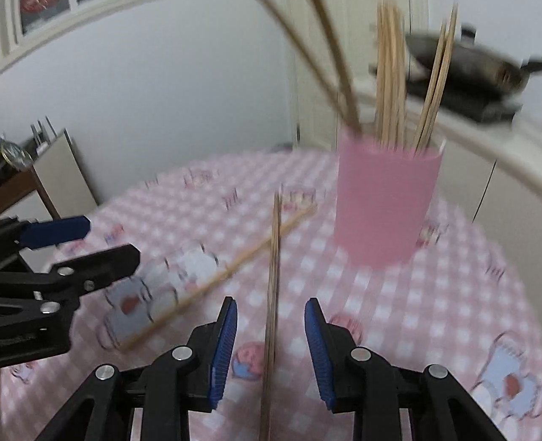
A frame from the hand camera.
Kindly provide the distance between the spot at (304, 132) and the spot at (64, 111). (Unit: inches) 58.6in
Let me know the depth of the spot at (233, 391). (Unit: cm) 14.2cm
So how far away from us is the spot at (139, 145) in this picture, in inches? 54.0in
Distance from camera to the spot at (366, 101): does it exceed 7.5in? yes
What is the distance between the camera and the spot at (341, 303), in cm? 18.7cm
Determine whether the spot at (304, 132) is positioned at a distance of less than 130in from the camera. yes
